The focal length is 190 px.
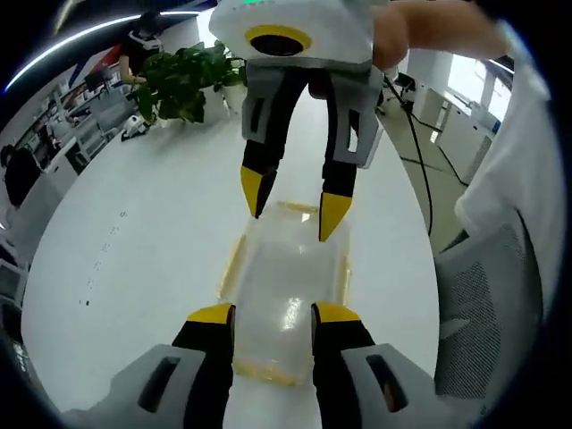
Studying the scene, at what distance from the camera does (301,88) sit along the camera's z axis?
0.392ft

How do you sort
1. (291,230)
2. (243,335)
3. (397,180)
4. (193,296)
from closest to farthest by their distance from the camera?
1. (243,335)
2. (193,296)
3. (291,230)
4. (397,180)

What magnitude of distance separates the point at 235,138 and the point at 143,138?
43.2cm

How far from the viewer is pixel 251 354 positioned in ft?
0.57

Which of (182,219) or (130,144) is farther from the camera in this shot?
(130,144)

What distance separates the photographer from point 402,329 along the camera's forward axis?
177 millimetres

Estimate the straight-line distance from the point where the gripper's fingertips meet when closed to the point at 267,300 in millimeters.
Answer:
108

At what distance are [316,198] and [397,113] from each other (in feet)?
11.02

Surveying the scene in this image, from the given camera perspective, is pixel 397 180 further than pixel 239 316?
Yes

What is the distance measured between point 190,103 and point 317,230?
1.538 ft

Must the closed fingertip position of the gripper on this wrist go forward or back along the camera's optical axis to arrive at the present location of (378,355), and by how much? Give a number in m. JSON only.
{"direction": "back", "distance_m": 0.075}

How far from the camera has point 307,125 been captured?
0.47 metres

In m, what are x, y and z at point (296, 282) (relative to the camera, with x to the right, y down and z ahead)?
(0.018, 0.084, 0.230)

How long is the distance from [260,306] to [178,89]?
0.51 m

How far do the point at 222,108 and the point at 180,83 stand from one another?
17.1cm

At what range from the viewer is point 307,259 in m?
0.25

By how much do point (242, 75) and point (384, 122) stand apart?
2530 millimetres

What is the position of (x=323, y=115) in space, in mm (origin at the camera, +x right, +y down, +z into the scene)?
(129, -310, 516)

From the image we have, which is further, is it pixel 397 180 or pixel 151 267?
pixel 397 180

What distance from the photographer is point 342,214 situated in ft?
0.43

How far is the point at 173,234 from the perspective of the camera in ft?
0.91

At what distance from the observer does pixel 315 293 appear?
8.66 inches

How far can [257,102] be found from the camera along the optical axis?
0.395 ft

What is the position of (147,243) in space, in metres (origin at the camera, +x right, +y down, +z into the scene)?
(-0.234, 0.047, 0.268)

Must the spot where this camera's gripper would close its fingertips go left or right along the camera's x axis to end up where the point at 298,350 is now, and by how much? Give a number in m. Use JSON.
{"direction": "right", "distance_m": 0.022}

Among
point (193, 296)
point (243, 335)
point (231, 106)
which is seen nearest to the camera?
point (243, 335)

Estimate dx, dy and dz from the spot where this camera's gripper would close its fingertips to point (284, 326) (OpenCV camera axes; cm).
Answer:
(0.5, 7.9, 7.2)
